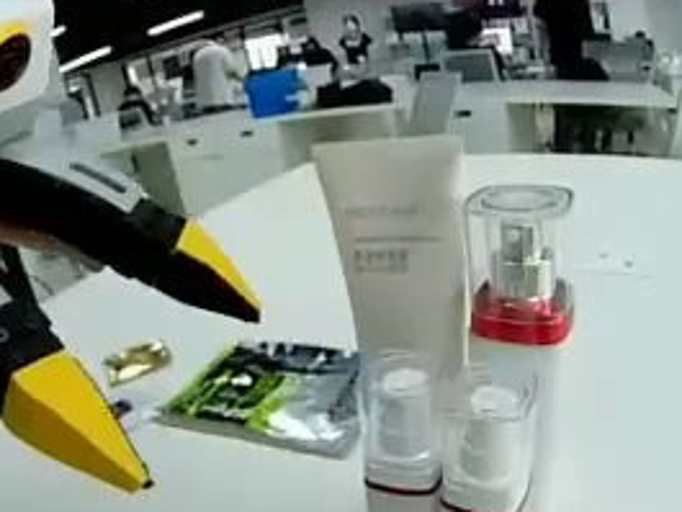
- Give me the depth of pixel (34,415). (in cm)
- 12.3 cm
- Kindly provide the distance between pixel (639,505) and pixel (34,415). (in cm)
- 28.5 cm
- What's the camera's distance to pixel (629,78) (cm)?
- 321.7 cm
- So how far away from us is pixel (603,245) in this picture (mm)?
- 580 mm
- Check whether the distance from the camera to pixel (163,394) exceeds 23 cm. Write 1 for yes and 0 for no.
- 1
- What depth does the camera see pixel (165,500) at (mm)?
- 294 mm
